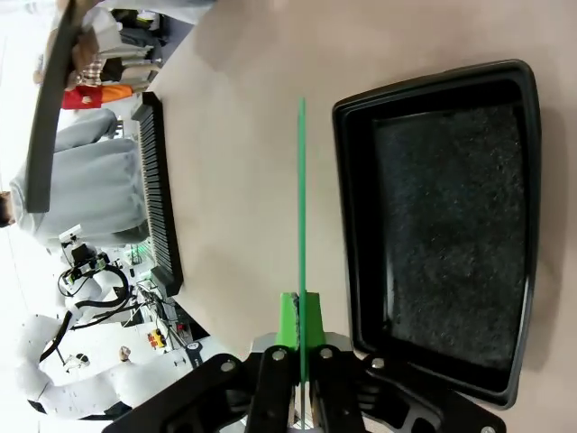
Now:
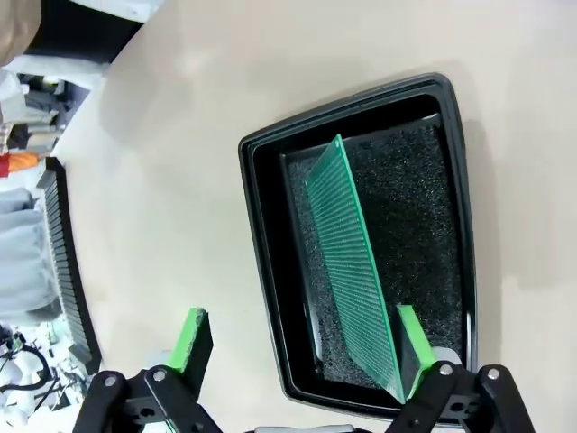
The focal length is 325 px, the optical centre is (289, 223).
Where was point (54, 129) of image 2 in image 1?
[149, 62]
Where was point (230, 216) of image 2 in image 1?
[321, 165]
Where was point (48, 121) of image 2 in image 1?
[143, 55]
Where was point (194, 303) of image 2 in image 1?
[278, 241]
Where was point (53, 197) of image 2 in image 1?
[149, 129]
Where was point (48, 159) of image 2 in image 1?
[144, 94]
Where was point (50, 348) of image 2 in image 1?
[132, 268]
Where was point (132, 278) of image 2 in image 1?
[222, 211]
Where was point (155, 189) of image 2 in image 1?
[251, 132]
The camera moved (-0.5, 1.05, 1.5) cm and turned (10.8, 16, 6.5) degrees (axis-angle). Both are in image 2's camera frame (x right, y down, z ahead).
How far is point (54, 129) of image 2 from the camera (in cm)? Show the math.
Match in image 1: (149, 62)
Lens distortion: too large to triangulate
Estimated depth ≈ 326.7 cm
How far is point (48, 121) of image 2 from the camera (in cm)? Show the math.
Match in image 1: (143, 55)
Lens distortion: too large to triangulate
Estimated depth ≈ 316.0 cm
